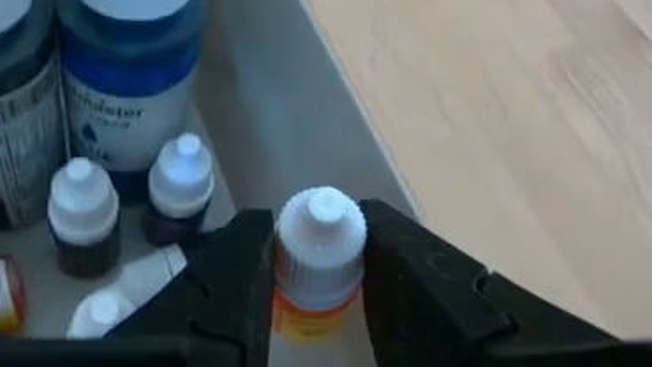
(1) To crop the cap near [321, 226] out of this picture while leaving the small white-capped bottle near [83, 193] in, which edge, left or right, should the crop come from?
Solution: right
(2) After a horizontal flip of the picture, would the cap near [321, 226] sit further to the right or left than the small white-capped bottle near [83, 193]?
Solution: left
